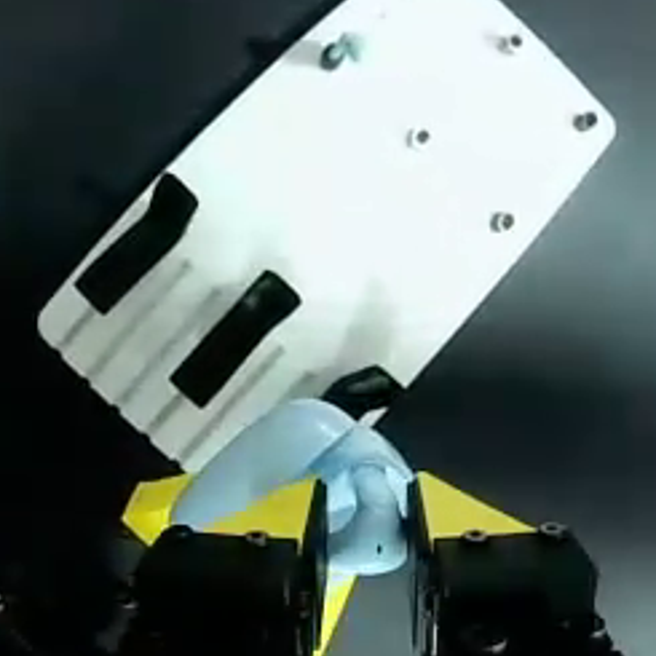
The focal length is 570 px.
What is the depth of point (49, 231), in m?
0.248
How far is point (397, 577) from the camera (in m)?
0.284
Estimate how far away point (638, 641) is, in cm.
32.3
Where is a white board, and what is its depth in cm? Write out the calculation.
Pixel: (392, 178)
Edge pixels: (220, 117), (445, 342)
Span in the image = sqrt((445 - 220)^2 + (342 - 117)^2) = 318 px
True span ≈ 15.8 cm
Depth = focal length * true span / span in the image = 570 * 15.8 / 318 = 28.3 cm
